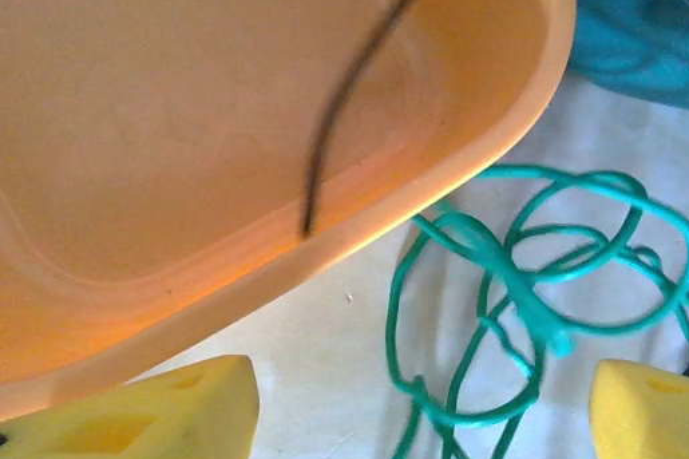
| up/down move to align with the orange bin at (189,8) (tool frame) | up by 0.053 m |
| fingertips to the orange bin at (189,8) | 0.130 m |
